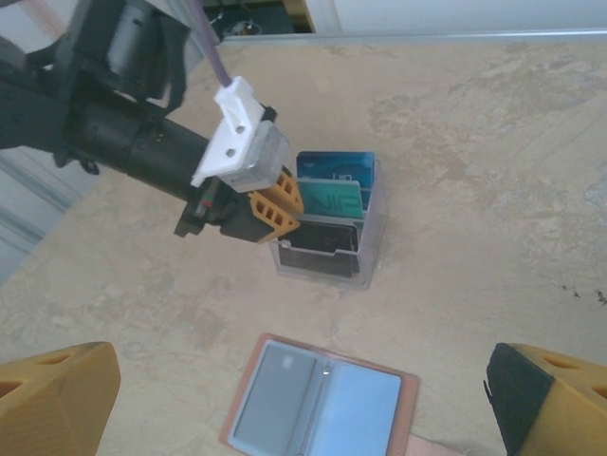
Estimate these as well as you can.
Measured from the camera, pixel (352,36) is 0.643 meters away.
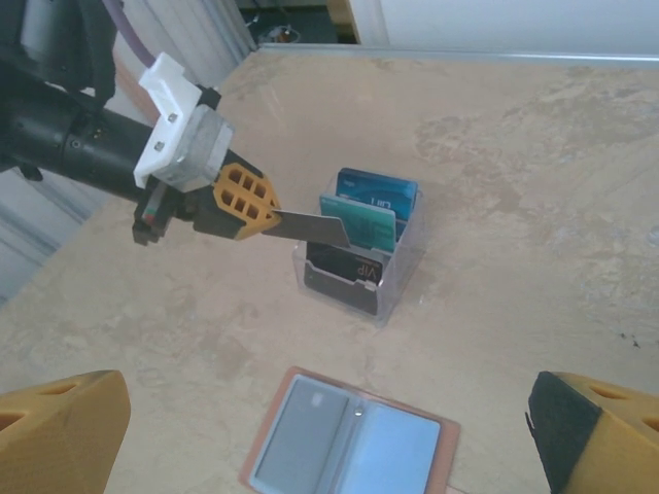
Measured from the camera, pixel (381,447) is 0.317 meters away.
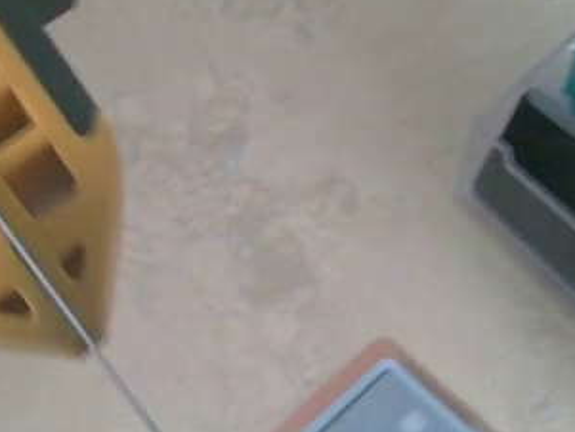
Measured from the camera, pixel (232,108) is 0.479 meters away.
